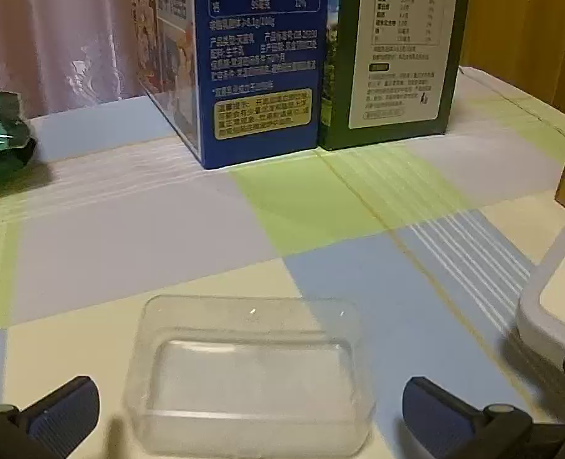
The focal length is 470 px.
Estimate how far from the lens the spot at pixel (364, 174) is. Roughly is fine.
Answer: approx. 321 millimetres
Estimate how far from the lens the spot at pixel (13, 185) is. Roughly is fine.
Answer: approx. 296 millimetres
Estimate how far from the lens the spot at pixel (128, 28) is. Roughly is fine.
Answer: approx. 1087 millimetres
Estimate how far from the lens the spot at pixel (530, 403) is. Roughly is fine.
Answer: approx. 172 millimetres
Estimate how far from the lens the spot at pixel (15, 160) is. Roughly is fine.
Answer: approx. 288 millimetres
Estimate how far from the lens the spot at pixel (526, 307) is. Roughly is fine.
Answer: approx. 162 millimetres
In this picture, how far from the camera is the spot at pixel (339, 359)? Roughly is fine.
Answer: approx. 191 millimetres
